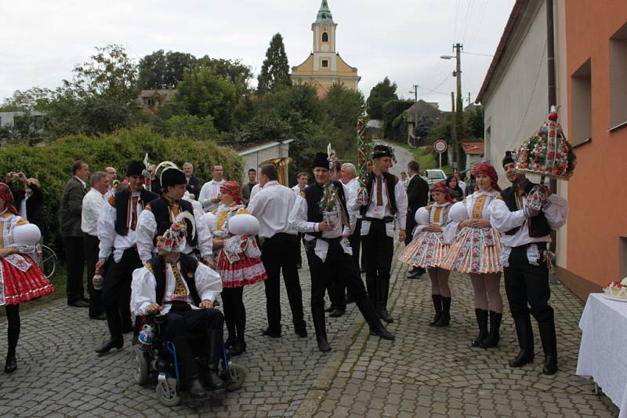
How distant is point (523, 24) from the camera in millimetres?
13812

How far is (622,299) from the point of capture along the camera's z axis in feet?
14.8

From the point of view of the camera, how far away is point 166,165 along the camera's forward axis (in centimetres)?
620

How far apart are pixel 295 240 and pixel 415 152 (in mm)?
61666

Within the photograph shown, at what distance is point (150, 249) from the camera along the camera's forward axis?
5.46 meters

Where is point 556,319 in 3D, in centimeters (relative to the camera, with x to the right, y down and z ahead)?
(313, 142, 727)

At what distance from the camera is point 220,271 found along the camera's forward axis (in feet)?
19.9

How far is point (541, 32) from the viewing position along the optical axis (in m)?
12.0

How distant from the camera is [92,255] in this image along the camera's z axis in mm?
8078

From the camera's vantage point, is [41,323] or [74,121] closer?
[41,323]

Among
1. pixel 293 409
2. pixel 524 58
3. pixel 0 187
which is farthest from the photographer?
pixel 524 58

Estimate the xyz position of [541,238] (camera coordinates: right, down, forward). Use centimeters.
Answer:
(210, 27, 520)

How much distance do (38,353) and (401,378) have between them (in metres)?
4.00

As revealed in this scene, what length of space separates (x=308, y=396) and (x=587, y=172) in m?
5.89

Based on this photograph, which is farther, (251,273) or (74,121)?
(74,121)

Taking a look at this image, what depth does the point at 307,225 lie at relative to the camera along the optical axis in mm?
6133

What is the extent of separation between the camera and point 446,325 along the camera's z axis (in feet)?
23.1

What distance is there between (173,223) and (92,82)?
110 ft

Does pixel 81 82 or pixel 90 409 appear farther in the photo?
pixel 81 82

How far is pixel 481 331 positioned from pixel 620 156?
2956 mm

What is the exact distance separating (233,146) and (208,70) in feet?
71.6

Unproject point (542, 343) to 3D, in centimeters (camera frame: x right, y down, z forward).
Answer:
(217, 127, 534)

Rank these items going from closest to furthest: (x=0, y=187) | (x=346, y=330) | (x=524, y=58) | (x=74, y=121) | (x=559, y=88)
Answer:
(x=0, y=187)
(x=346, y=330)
(x=559, y=88)
(x=524, y=58)
(x=74, y=121)
